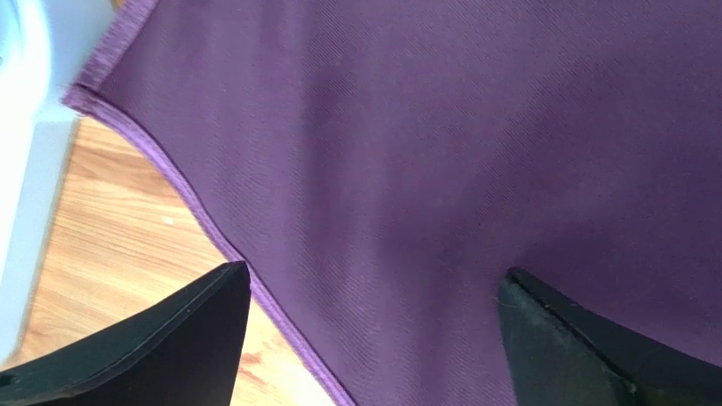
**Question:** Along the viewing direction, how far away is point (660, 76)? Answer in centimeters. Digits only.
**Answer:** 12.3

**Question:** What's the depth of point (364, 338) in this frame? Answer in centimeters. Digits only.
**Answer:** 18.0

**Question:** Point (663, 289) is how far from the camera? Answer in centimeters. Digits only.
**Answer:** 13.1

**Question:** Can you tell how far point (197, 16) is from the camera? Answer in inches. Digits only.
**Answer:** 7.4

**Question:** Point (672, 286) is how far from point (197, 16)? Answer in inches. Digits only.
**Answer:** 6.3

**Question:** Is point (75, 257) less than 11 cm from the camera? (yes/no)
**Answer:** no

